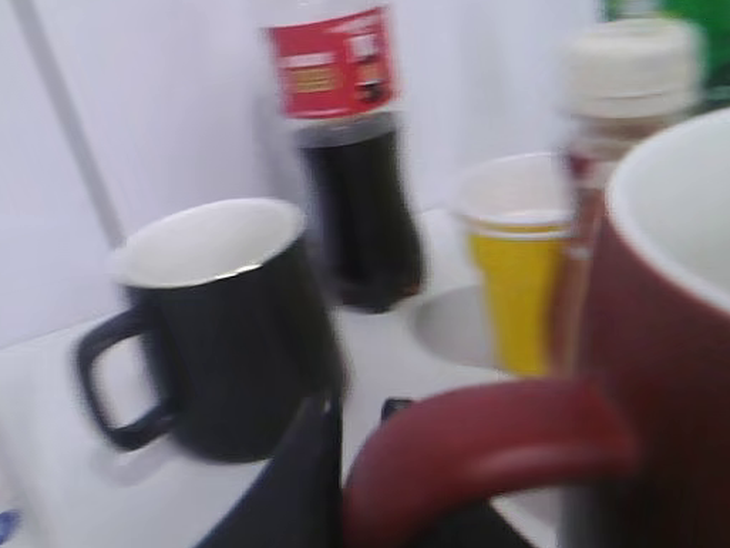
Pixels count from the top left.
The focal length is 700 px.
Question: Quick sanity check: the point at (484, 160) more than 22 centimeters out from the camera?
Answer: yep

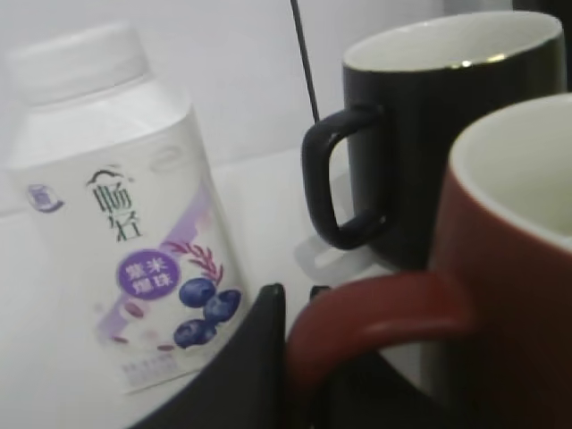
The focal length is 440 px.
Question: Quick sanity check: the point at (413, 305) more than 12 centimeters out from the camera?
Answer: nope

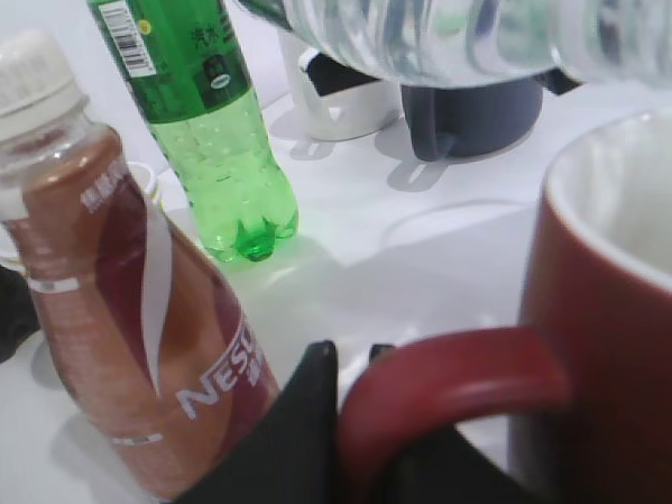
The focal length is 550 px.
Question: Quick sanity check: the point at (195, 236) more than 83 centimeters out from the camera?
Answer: nope

